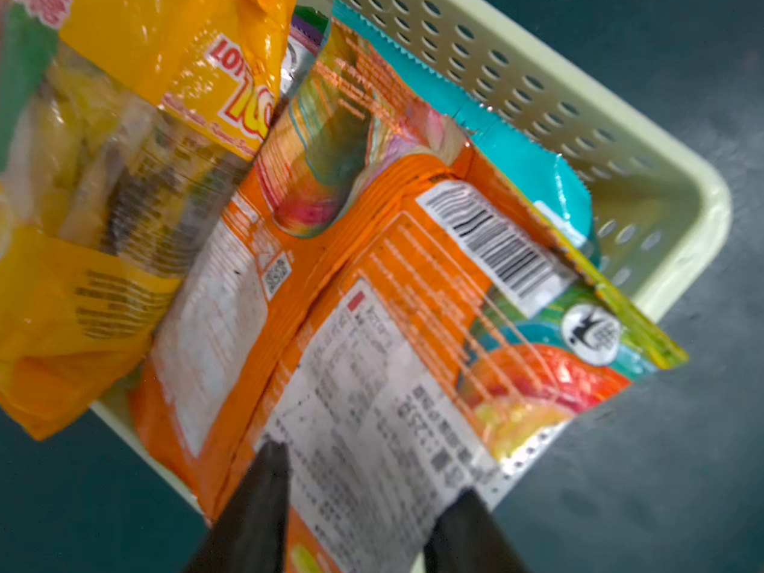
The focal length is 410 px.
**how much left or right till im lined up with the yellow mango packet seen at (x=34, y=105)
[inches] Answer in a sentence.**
The left-right offset of the yellow mango packet seen at (x=34, y=105) with respect to the end effector is 3.6 inches to the left.

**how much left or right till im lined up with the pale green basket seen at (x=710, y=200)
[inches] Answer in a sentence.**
The left-right offset of the pale green basket seen at (x=710, y=200) with respect to the end effector is 4.2 inches to the right.

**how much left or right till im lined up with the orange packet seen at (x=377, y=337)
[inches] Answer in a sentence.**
The left-right offset of the orange packet seen at (x=377, y=337) with respect to the end effector is 0.2 inches to the right.

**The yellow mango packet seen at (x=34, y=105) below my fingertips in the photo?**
No.

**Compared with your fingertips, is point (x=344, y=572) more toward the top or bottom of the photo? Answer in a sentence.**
Point (x=344, y=572) is nearer the bottom of the photo than the fingertips.

